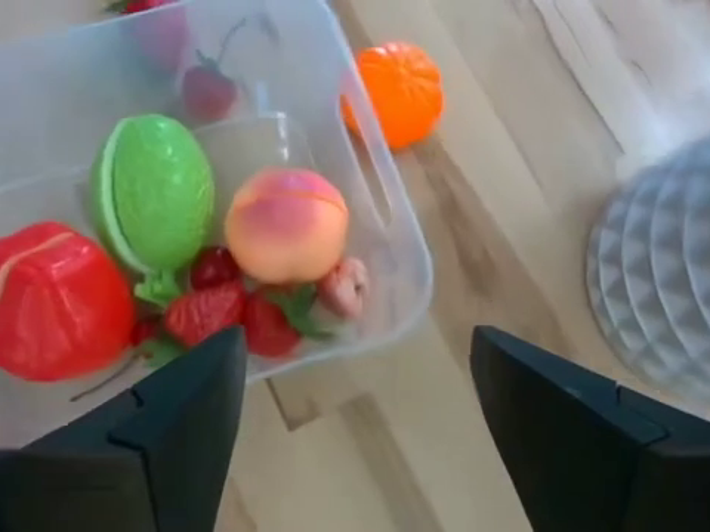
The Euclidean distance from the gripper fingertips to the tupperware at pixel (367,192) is 0.151 m.
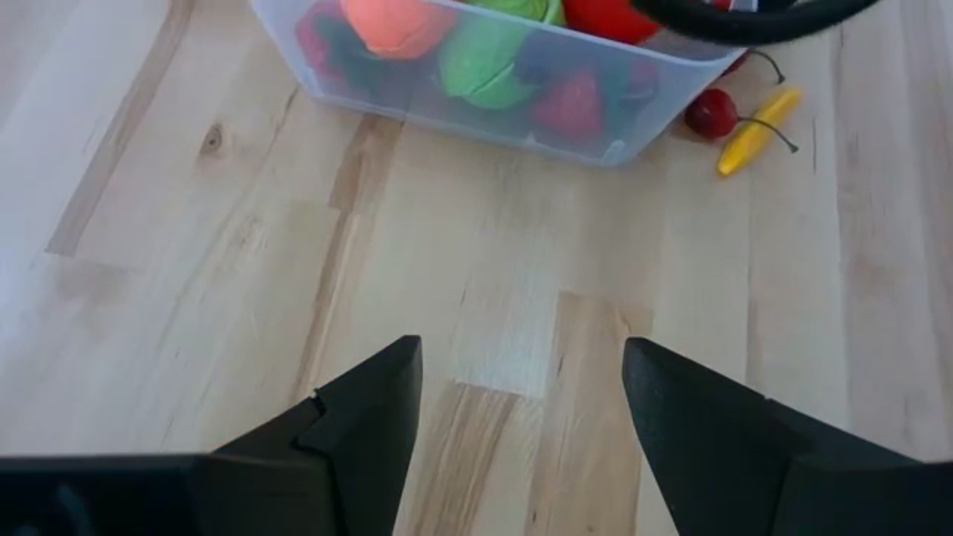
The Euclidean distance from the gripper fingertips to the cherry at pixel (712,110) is 0.191 m.
